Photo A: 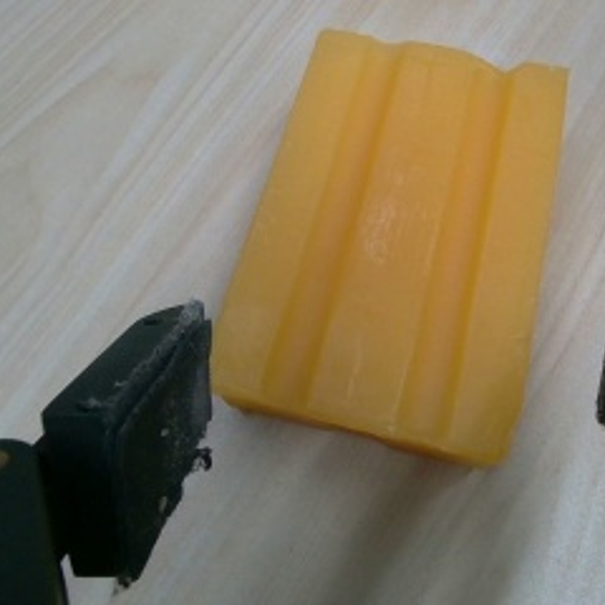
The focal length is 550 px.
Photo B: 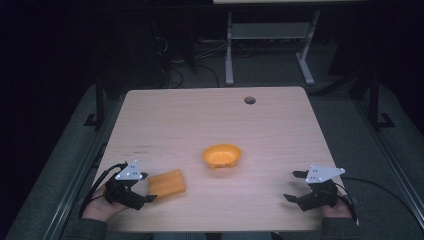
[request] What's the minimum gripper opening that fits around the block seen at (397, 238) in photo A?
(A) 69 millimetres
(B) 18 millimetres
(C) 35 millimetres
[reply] A
